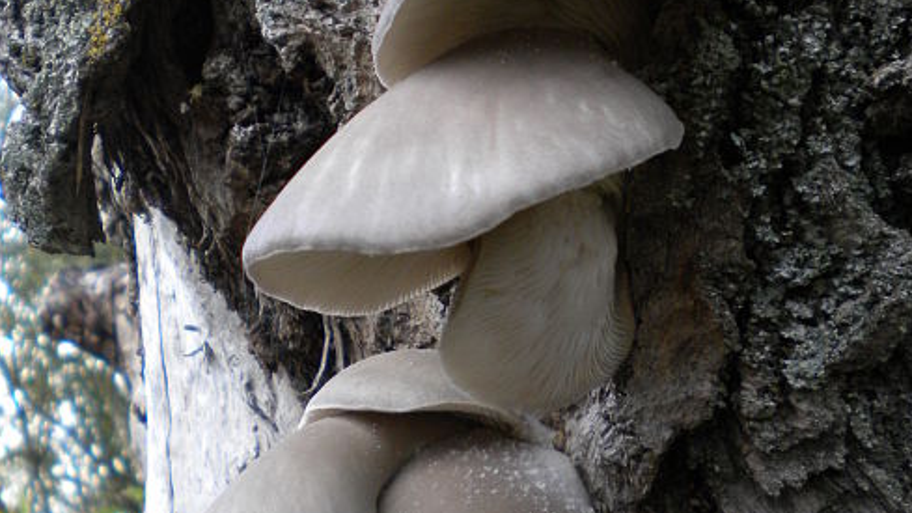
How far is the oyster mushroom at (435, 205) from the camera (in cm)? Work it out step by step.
Endpoints: (288, 183), (626, 352)
True size ≈ 7.9 cm
Size in pixels = √((626 − 288)² + (352 − 183)²) = 378 px
Focal length ≈ 1240 px
Distance = focal length × true size ÷ size in pixels = 1240 × 7.9 ÷ 378 = 25.9 cm
